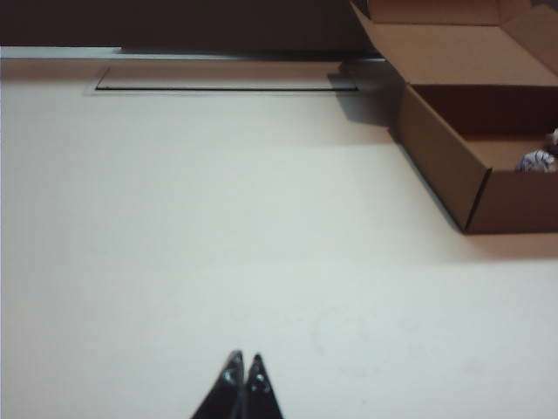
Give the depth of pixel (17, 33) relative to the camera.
about 615 mm
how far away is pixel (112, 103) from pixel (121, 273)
about 317 mm
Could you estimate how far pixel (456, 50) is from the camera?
about 530 mm
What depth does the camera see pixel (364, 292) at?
about 281 mm
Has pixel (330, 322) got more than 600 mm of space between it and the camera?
no
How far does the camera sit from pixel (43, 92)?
about 541 mm
